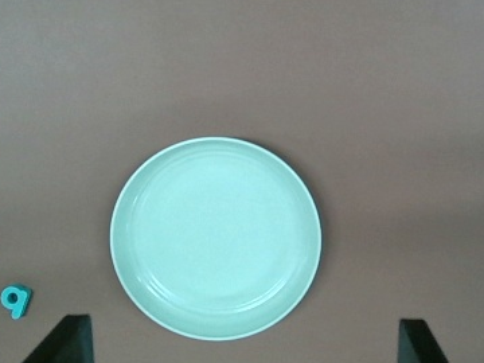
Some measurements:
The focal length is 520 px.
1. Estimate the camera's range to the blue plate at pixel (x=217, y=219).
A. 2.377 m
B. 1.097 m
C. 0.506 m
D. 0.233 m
C
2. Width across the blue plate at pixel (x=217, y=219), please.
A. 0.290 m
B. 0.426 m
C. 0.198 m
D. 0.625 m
C
